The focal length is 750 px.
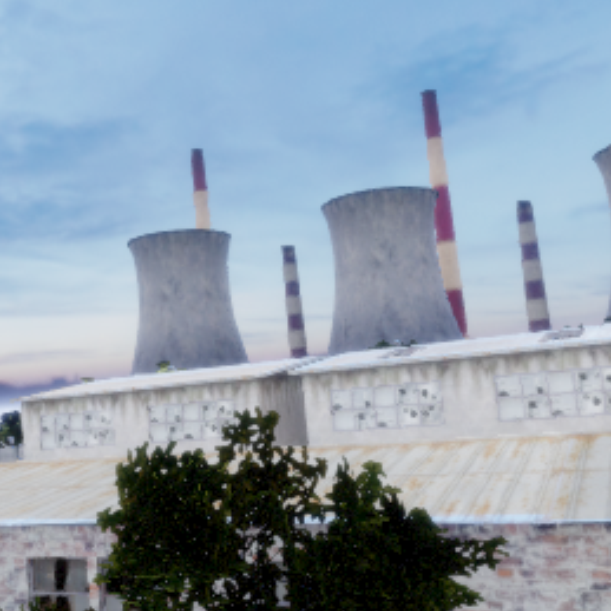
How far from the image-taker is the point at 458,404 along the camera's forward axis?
115 ft

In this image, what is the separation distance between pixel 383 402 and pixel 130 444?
16.5 m

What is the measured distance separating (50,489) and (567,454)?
12.8m

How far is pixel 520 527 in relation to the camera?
486 inches

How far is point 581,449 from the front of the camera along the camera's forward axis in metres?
16.2

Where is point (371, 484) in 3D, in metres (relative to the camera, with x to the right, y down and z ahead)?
(0.77, 2.23, 9.19)

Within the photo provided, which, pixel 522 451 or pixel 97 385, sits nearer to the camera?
pixel 522 451

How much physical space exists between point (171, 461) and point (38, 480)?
14289mm

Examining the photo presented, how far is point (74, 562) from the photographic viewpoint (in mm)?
19577

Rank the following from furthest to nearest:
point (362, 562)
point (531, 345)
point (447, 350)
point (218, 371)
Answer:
point (218, 371)
point (447, 350)
point (531, 345)
point (362, 562)

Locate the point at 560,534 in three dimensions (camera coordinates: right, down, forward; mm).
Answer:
(3981, 3687, 12097)

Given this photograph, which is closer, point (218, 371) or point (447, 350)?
point (447, 350)

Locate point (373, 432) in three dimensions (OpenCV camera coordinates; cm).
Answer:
(319, 638, 3659)

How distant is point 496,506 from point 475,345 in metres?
25.7

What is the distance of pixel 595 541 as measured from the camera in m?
11.9

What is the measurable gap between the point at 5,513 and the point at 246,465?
1193 centimetres

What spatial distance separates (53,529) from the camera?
16122 millimetres

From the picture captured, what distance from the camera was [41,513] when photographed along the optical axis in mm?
16985

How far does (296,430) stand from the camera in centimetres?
4294

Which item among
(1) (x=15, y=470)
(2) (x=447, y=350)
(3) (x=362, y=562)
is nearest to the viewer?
(3) (x=362, y=562)

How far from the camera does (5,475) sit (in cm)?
2238

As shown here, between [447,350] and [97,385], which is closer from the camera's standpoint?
[447,350]

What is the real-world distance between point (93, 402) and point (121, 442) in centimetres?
302
